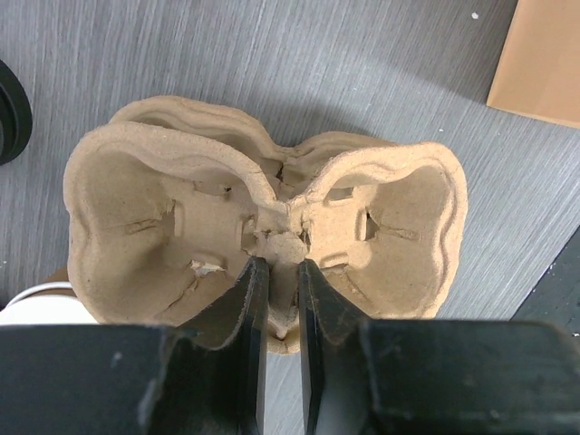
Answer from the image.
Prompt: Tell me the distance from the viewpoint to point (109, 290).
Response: 17 cm.

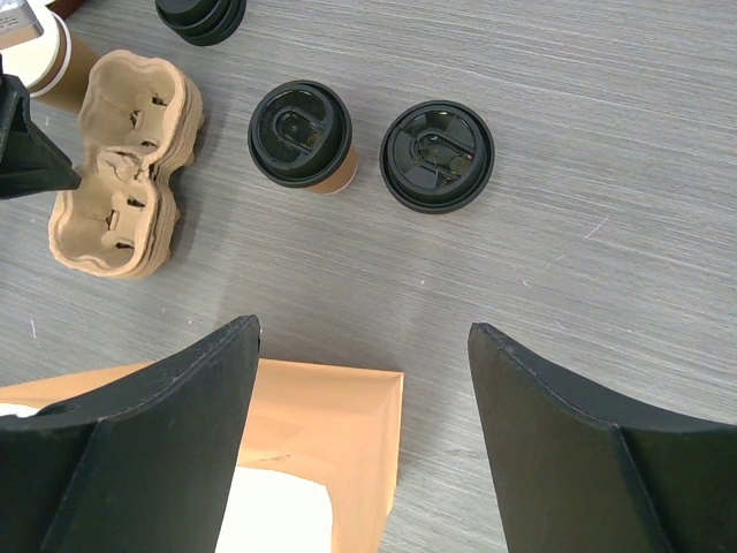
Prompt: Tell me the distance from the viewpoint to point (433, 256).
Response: 44 cm.

